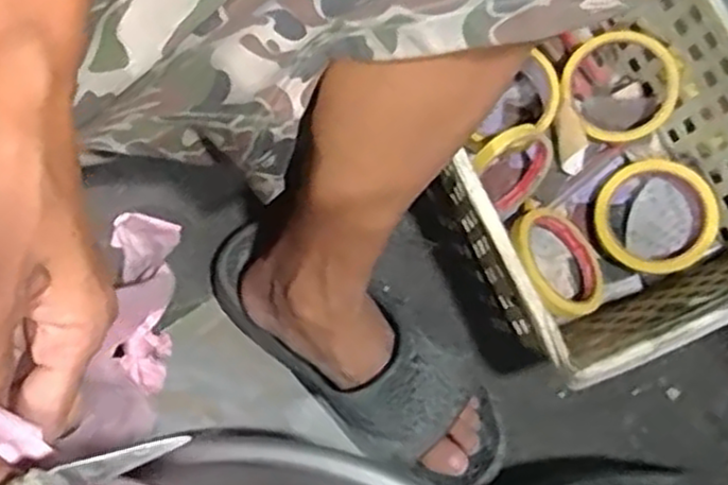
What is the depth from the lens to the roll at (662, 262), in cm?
65.5
